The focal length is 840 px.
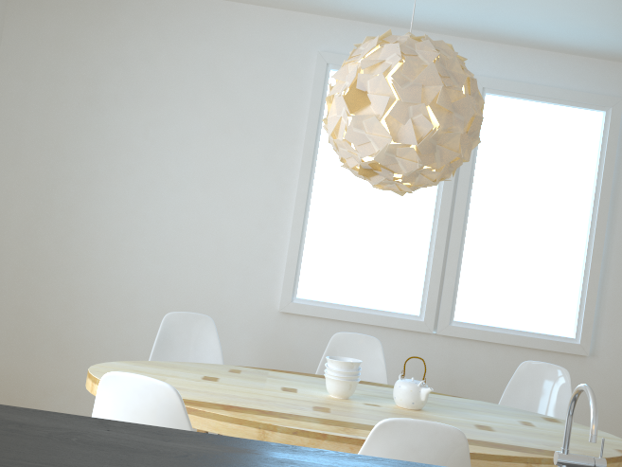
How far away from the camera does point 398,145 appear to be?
3.06m

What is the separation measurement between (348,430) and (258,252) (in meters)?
2.28

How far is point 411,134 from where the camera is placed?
305 centimetres

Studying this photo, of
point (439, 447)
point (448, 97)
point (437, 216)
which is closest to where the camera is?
point (439, 447)

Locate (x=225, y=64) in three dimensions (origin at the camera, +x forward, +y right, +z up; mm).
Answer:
(5053, -514, 1018)

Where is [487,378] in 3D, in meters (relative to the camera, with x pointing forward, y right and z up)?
(5.05, 1.06, -0.87)

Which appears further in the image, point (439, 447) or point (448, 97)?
point (448, 97)

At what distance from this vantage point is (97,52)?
5.05 meters

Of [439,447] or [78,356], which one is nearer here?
[439,447]

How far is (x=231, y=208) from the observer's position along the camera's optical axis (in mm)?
5049

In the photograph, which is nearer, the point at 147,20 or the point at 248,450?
the point at 248,450

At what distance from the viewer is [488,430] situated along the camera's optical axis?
3216 mm

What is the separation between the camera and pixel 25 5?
16.6 ft

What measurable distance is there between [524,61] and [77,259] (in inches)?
116

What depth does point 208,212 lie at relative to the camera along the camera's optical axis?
5.05 m

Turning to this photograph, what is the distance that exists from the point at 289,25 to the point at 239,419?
291 cm

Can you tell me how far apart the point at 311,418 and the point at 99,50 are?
299 cm

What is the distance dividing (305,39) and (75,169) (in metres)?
1.58

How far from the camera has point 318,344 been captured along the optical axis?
505cm

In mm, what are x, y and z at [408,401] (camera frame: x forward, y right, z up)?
(3393, 394, -676)

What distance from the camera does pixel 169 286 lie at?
505 centimetres

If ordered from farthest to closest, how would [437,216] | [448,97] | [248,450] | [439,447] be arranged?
[437,216], [448,97], [439,447], [248,450]

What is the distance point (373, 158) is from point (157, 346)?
163cm
